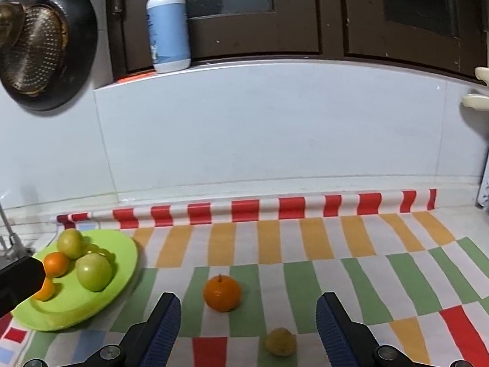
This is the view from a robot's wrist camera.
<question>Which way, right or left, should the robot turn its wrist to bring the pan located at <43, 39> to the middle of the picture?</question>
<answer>Left</answer>
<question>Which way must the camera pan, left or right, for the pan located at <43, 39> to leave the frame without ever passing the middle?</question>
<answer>Right</answer>
